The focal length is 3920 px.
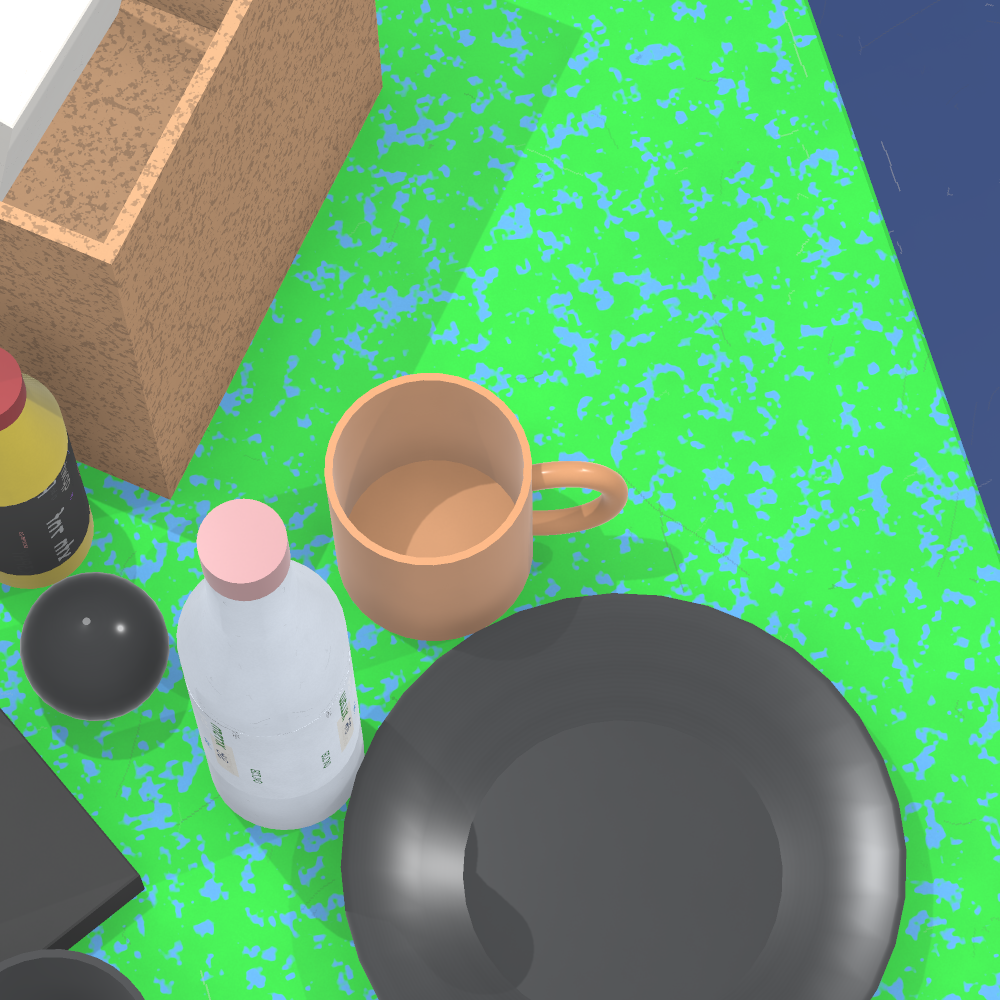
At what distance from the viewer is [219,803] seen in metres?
1.50

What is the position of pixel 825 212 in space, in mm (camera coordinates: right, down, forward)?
(132, -117, 1590)

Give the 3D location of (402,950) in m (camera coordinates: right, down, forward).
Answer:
(-0.036, 0.168, 1.463)

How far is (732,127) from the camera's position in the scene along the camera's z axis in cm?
160.5

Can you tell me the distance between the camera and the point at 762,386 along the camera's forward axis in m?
1.56

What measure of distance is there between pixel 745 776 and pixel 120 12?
0.42 m

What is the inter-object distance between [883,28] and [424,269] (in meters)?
0.92

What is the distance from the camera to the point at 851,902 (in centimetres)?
146.9

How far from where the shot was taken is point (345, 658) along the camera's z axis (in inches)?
54.51

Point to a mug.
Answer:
(445, 499)

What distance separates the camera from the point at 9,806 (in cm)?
148.1

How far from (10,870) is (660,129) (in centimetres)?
40.6

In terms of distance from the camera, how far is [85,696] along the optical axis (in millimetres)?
1474

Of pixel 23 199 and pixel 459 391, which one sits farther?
pixel 23 199

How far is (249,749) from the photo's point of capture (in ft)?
4.62

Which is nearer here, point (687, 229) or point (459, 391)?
point (459, 391)

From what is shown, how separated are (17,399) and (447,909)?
25.5 centimetres

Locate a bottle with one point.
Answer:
[269, 673]

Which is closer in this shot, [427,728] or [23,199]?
[427,728]
